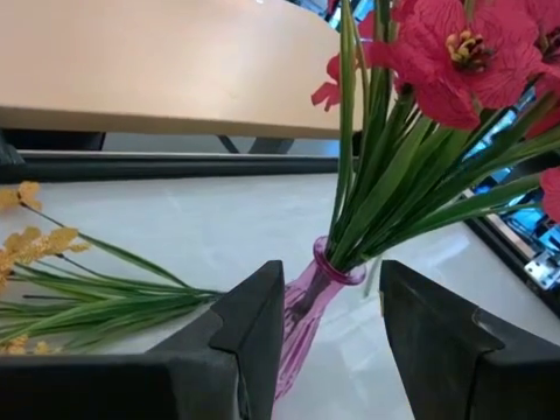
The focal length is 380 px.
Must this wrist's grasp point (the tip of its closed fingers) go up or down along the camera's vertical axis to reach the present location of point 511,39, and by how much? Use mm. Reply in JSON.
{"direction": "up", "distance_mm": 71}

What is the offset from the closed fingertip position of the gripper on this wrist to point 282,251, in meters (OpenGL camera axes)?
(-0.012, -0.027, -0.320)

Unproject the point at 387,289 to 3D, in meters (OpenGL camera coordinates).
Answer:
(0.028, -0.021, -0.097)

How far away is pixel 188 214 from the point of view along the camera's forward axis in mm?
401

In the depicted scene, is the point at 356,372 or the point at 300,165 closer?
the point at 356,372

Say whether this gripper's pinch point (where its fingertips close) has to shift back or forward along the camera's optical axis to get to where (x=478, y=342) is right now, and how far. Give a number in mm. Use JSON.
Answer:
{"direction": "back", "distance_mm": 49}

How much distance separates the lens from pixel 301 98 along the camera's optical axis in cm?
73.1

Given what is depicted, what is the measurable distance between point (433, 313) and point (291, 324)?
0.569ft

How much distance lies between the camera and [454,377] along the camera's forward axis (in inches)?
2.52

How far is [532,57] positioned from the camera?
0.10 meters

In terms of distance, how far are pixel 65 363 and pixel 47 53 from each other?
0.52m

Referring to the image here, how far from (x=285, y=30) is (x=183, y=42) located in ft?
1.56

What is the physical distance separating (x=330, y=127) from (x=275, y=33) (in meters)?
0.42

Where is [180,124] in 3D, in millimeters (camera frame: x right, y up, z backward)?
(-127, 110, -490)

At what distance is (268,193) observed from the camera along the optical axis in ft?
1.64

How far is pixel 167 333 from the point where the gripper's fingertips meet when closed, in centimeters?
22.5

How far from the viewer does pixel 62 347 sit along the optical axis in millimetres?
247

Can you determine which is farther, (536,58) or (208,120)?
(208,120)

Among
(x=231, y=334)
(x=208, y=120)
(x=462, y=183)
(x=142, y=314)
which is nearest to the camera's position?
(x=231, y=334)

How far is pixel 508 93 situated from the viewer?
0.11m

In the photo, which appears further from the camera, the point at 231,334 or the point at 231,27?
the point at 231,27

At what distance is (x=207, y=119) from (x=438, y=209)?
406 millimetres

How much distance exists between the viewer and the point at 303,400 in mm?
305

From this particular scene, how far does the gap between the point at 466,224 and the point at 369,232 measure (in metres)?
0.65

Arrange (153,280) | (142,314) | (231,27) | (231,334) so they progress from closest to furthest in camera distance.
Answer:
(231,334) < (142,314) < (153,280) < (231,27)

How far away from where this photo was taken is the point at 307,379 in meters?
0.32

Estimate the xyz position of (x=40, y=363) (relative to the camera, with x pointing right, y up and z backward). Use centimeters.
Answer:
(-2.3, -1.5, -3.7)
